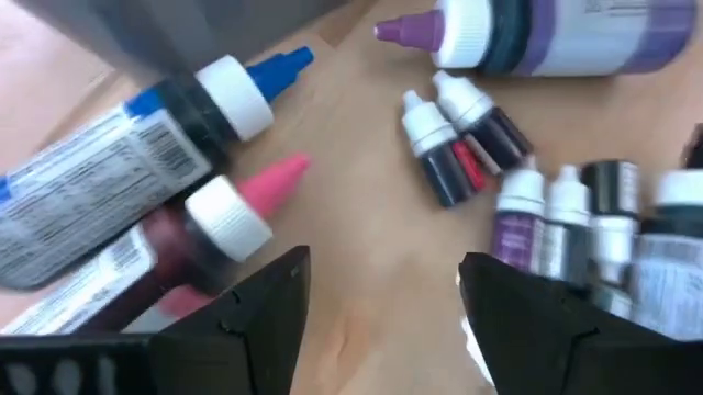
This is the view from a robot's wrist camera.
**Question:** Planning a pinch grasp on the white cap at 225,80: how wide is it?
**Answer:** 1.4 centimeters

**Question:** Which has the larger distance to the camera, the red label at 465,155 or the red-labelled bottle at 183,247?
**Answer:** the red label

**Question:** In the real world, how long is the white cap at 225,80?
**Answer:** 2.6 centimeters

**Question:** Tell me how far into the scene the white cap at 225,80 sits, measured from the camera.
**Answer:** 11.2 centimeters

